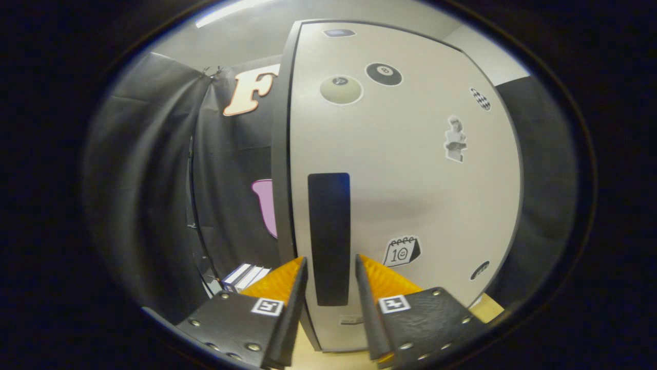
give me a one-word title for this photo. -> gripper
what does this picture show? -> a fisheye view of a gripper with orange fingertips in front of a pale door-like panel covered in stickers, with dark curtain-like fabric behind it.
is the black eight-ball at (384, 74) further away than 8 cm from cam
(Y/N) -> Y
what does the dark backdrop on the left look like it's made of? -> it looks like some kind of wrinkled black fabric or plastic sheeting.
